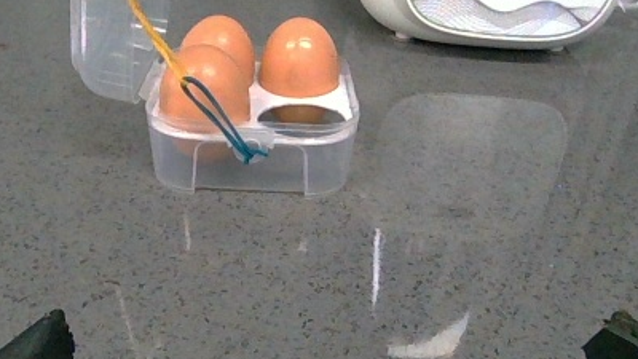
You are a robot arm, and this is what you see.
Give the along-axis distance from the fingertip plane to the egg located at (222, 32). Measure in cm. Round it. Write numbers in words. twenty-four centimetres
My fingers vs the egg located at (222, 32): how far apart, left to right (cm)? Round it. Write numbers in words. three centimetres left
